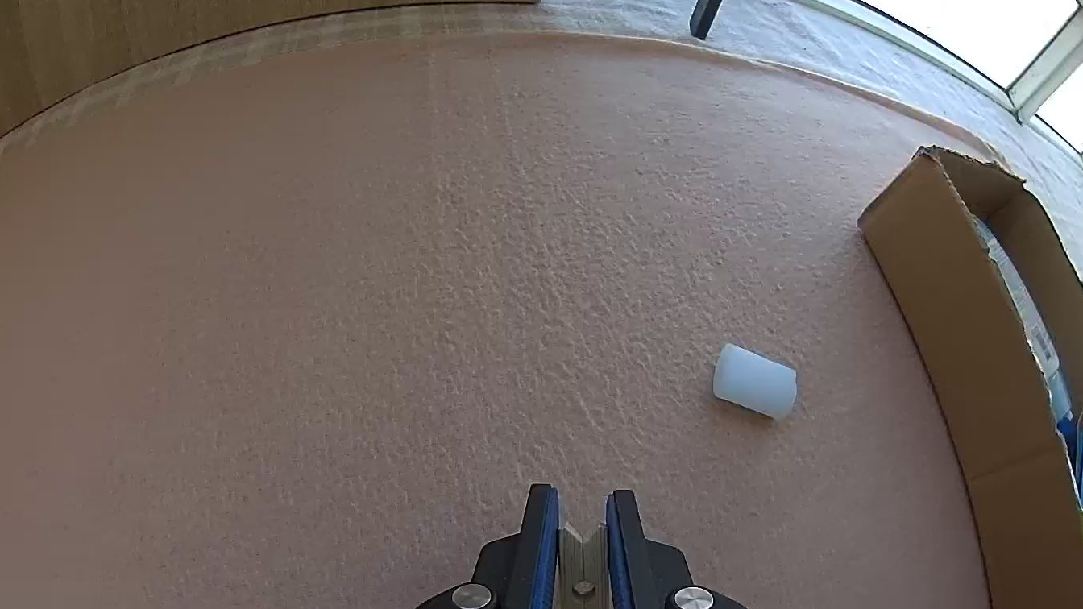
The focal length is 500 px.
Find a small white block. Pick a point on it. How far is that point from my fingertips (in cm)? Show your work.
Where the fingertips would meet: at (581, 500), depth ≈ 13.1 cm
Small white block: at (746, 379), depth ≈ 16.4 cm
Forward = object depth − fingertip depth = 16.4 − 13.1 = 3.3 cm
Right of the fingertips ≈ 5.7 cm
Down from the fingertips ≈ -3.2 cm
Total distance = √(forward² + right² + down²) = √(3.3² + 5.7² + (-3.2)²) = 7.3 cm
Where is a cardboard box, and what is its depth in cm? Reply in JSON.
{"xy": [921, 234], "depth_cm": 19.2}
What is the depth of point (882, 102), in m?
0.325
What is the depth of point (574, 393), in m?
0.160
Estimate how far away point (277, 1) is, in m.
0.196
